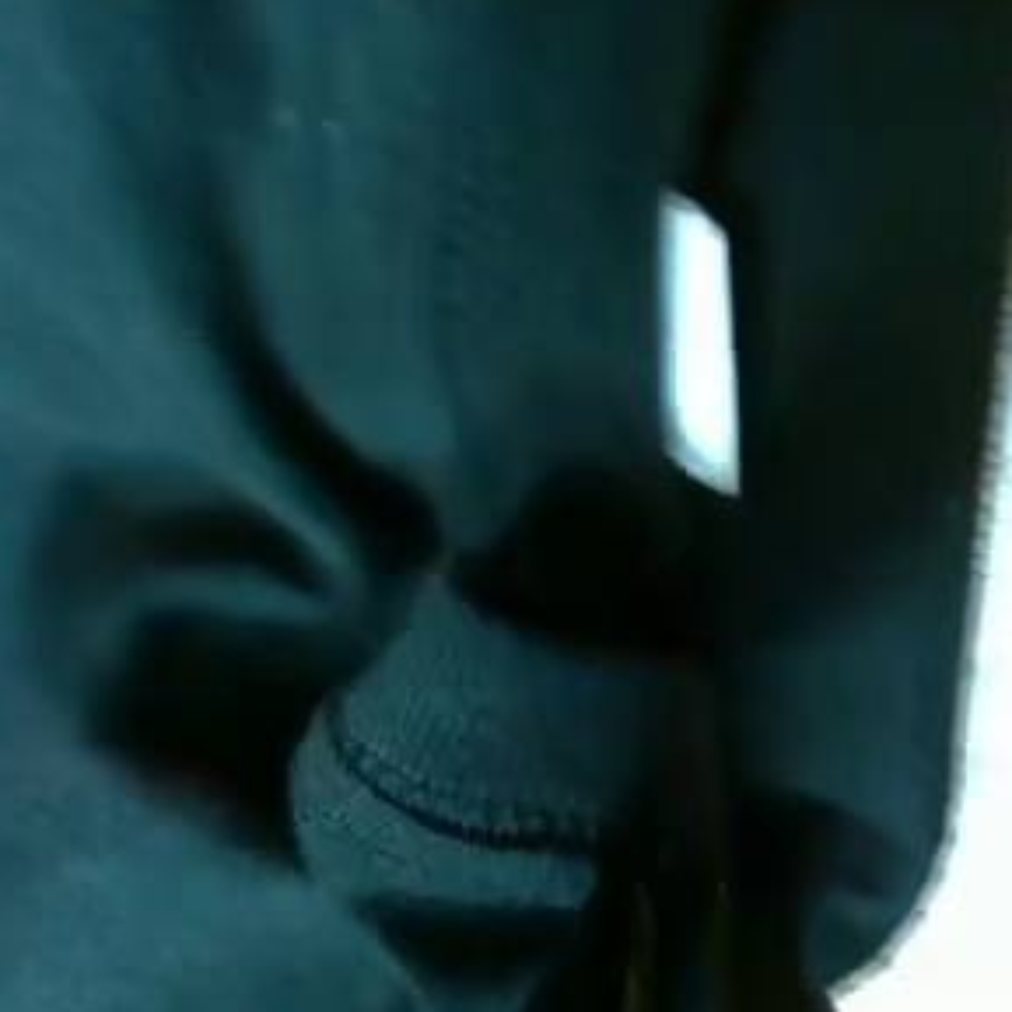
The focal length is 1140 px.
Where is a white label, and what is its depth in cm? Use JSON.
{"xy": [695, 344], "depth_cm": 12.3}
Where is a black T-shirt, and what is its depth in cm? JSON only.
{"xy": [26, 358], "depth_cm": 15.4}
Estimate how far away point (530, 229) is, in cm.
12.1
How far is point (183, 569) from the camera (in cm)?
16.9
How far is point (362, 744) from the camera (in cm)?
13.3
